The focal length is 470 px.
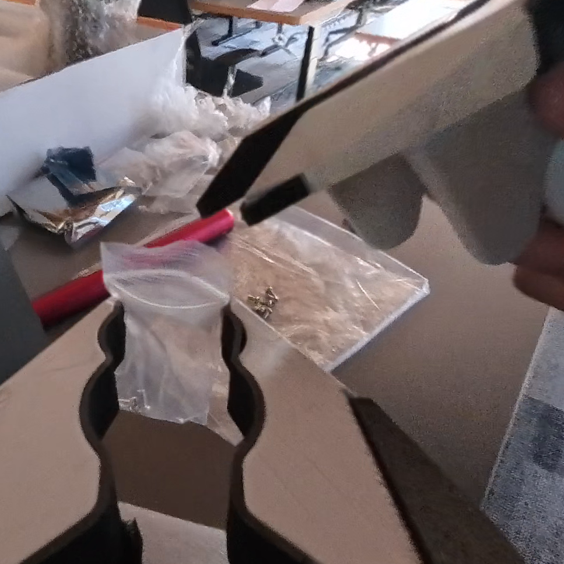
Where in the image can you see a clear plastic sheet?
[347, 290]

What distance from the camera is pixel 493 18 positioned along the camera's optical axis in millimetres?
114

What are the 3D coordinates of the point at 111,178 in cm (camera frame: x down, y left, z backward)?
(-8.0, 13.8, -36.7)

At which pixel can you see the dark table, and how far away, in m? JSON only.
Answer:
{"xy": [438, 363], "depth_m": 0.286}

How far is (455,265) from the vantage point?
0.36m

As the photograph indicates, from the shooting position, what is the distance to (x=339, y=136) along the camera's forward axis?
0.11 metres

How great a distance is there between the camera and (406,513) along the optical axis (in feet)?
0.24

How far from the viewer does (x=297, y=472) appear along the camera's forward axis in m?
0.08

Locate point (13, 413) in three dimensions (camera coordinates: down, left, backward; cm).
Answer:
(2.5, 5.1, -7.8)

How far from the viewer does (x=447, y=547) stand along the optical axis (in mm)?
69

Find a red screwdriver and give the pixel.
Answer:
[165, 239]

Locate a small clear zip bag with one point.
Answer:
(170, 332)

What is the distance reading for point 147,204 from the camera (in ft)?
1.25

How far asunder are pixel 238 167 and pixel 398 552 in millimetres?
110

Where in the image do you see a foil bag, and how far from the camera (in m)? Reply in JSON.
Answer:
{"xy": [75, 210], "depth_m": 0.334}

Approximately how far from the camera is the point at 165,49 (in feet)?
1.49
